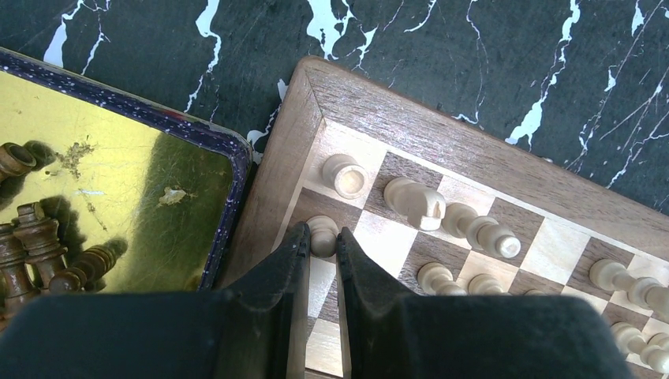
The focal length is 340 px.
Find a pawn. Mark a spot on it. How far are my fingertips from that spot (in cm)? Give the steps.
Where the fingertips would meet: at (322, 233), depth ~ 14.9 cm
Pawn: at (94, 264), depth ~ 16.4 cm
Forward = object depth - fingertip depth = 16.4 - 14.9 = 1.5 cm
Right of the fingertips ~ -11.1 cm
Down from the fingertips ~ 1.7 cm
Distance = sqrt(forward**2 + right**2 + down**2) = sqrt(1.5**2 + (-11.1)**2 + 1.7**2) = 11.3 cm
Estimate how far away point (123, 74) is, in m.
0.16
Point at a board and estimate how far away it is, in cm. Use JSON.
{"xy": [577, 224], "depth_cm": 17.7}
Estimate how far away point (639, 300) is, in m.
0.16
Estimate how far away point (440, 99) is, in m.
0.18
